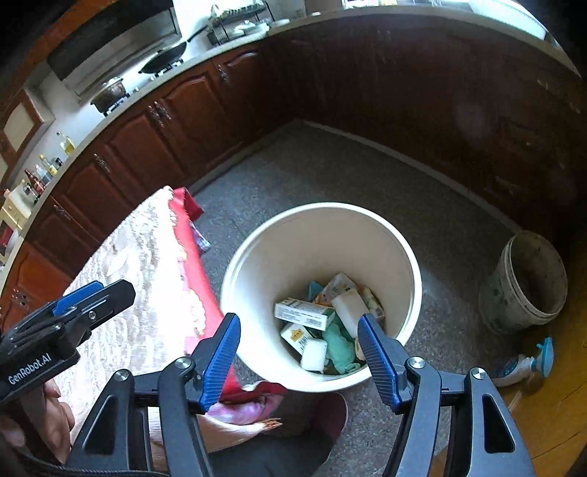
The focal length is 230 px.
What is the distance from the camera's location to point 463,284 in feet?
2.05

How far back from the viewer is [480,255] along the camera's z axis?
2.132 ft

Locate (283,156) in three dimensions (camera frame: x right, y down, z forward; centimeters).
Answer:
(-7.2, -64.3, 130.4)

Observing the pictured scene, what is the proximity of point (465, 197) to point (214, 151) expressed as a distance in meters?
1.43

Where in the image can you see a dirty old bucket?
(528, 283)

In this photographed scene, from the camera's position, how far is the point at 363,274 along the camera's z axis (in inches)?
17.92

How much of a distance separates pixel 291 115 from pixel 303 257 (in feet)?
4.63

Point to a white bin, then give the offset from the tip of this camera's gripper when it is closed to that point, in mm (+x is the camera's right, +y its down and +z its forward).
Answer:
(404, 264), offset (149, -31, 160)

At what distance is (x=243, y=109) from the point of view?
1173 millimetres

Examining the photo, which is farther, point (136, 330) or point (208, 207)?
point (208, 207)

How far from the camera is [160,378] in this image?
6.2 cm

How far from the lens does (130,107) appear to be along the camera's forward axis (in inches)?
29.60

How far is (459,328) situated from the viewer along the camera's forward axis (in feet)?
1.84

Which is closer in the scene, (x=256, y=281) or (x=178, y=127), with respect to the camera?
(x=256, y=281)

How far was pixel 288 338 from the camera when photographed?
0.43 m

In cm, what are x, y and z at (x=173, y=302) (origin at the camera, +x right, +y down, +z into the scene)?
(-12.3, 4.2, 20.3)

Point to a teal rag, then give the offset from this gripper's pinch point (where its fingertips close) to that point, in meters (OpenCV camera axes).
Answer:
(339, 347), offset (0.083, 0.127, 0.274)

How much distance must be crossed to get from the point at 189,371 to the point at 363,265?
0.40 m

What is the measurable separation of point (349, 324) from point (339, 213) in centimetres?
21.5

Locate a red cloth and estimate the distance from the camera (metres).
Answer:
[187, 239], 0.327 metres

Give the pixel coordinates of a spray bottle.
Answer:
(521, 363)

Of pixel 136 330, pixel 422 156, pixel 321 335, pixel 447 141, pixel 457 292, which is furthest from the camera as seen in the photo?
pixel 422 156
